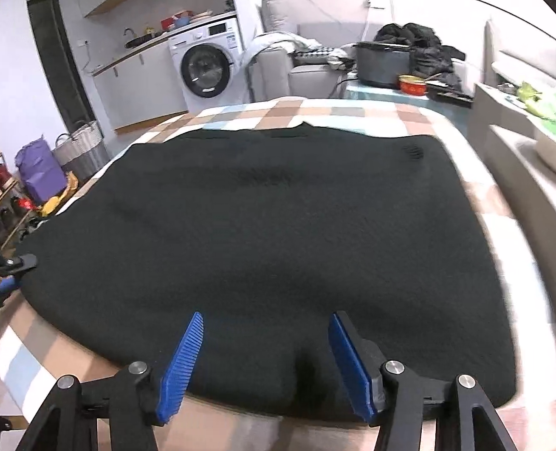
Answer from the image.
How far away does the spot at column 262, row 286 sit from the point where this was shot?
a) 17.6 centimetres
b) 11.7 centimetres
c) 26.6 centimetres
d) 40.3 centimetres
a) 17.6 centimetres

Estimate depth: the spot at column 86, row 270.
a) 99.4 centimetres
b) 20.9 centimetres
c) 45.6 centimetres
b) 20.9 centimetres

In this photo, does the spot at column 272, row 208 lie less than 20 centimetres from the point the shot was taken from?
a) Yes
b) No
b) No

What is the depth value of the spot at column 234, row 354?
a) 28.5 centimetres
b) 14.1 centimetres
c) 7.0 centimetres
b) 14.1 centimetres

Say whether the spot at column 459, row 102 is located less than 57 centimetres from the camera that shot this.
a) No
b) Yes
a) No

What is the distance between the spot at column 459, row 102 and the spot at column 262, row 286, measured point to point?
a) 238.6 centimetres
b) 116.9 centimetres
b) 116.9 centimetres

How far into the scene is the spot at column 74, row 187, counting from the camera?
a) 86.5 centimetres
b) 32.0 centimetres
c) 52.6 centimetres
a) 86.5 centimetres

